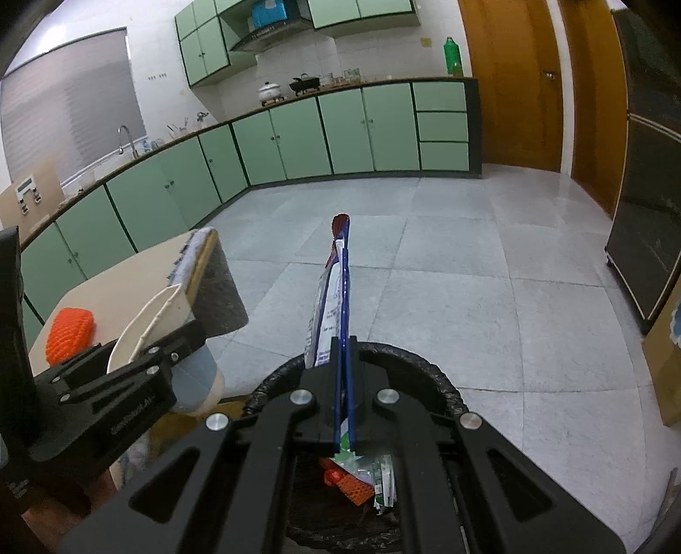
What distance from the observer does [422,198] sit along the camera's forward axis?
1529mm

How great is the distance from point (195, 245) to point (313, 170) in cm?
193.0

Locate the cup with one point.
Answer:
(147,326)

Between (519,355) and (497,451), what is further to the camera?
(519,355)

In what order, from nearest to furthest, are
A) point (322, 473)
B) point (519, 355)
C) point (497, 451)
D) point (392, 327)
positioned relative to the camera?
point (497, 451), point (322, 473), point (519, 355), point (392, 327)

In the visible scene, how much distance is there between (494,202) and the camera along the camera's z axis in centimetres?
134.9

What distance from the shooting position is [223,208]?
216.4 centimetres

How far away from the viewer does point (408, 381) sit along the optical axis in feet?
1.285

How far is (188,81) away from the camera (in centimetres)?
186.7

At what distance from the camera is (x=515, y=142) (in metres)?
1.733

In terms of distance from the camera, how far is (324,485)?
0.390 metres

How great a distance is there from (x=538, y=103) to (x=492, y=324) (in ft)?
7.018

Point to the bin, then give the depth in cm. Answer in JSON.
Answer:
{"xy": [420, 365], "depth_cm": 37.0}

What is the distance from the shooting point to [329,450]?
6.4 cm

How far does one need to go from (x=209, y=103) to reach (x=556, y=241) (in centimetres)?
330.6

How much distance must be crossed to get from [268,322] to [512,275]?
94.7 centimetres

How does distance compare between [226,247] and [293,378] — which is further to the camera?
[226,247]

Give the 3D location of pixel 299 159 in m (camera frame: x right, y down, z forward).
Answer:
(-0.351, -0.998, 2.082)

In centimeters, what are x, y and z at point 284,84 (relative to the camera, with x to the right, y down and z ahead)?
(-55.9, -190.2, 208.0)
